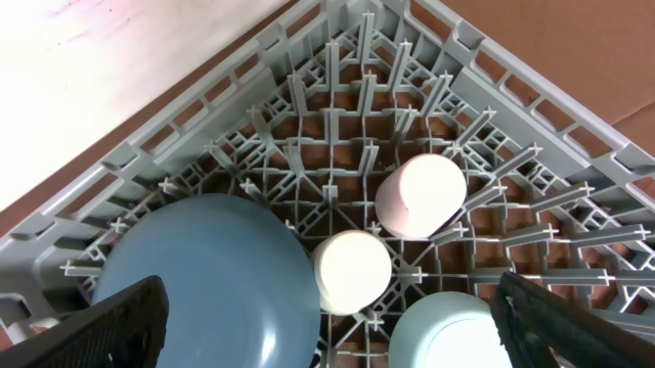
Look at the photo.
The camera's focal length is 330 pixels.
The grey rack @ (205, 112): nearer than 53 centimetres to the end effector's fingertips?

yes

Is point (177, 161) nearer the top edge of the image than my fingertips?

yes

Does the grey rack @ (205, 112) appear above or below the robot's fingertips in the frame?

above

